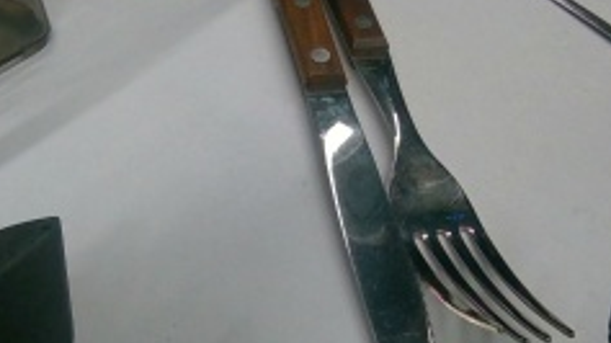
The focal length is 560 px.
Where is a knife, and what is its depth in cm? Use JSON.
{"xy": [390, 290], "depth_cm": 13.4}
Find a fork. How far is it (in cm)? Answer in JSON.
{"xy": [465, 272], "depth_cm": 13.9}
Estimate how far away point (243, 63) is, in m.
0.18
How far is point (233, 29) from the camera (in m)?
0.19
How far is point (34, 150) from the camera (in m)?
0.16
